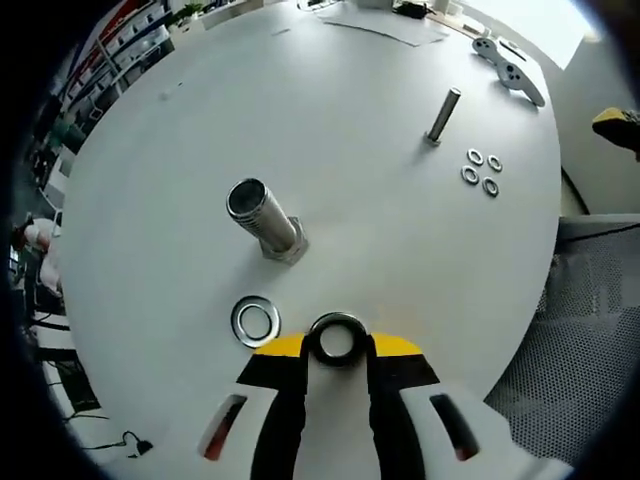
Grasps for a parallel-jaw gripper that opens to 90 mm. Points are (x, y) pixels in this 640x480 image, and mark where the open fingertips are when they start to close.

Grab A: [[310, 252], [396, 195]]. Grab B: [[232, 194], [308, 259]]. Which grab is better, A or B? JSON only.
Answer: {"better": "B", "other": "misses"}

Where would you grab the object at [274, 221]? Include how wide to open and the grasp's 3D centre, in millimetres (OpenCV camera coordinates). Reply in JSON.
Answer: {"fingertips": [[226, 250], [315, 201]], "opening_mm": 54, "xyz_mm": [-34, -9, 106]}

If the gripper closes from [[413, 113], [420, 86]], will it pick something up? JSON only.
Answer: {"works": false, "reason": "misses"}

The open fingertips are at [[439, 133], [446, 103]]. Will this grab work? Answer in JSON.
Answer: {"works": true}

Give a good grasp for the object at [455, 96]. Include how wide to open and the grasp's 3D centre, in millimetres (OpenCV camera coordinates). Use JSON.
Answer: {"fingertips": [[438, 105], [451, 130]], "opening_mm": 31, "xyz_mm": [90, -103, 133]}

